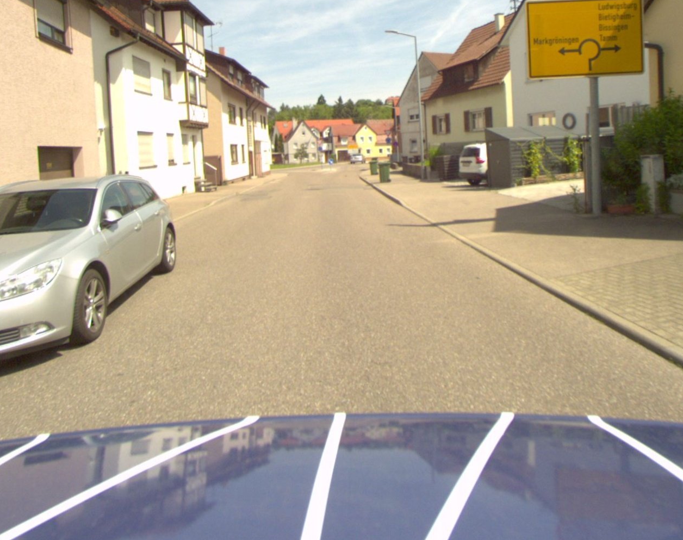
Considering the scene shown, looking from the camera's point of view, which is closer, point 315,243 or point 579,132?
point 315,243

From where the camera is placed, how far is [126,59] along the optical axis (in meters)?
16.6

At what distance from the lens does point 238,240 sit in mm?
10579

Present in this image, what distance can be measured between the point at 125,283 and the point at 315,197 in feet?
48.6

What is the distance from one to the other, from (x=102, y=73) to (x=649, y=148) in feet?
54.9

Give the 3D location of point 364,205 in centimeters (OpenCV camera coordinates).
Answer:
(71, -217, 1630)

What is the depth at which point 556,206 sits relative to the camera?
11956 millimetres

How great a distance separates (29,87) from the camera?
1034 cm

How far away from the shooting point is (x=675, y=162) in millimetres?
8825

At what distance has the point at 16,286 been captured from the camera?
400 centimetres

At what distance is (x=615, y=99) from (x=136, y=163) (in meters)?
18.3

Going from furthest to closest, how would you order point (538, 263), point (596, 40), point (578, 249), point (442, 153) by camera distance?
point (442, 153) > point (596, 40) > point (578, 249) > point (538, 263)

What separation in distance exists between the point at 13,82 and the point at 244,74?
28.0 meters

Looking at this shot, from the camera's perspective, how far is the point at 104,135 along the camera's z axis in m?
17.0

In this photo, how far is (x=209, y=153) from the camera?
30457mm

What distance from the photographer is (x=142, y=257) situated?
6075mm

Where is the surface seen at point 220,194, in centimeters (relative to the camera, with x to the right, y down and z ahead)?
(-583, -362, 2337)

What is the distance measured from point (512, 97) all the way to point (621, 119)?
11055mm

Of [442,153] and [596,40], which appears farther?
[442,153]

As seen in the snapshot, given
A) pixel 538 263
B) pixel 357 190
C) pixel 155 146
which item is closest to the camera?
pixel 538 263

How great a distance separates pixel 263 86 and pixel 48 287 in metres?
42.9

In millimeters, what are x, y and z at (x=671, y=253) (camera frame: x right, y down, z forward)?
(4519, -253, 6902)

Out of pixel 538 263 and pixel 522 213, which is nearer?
pixel 538 263
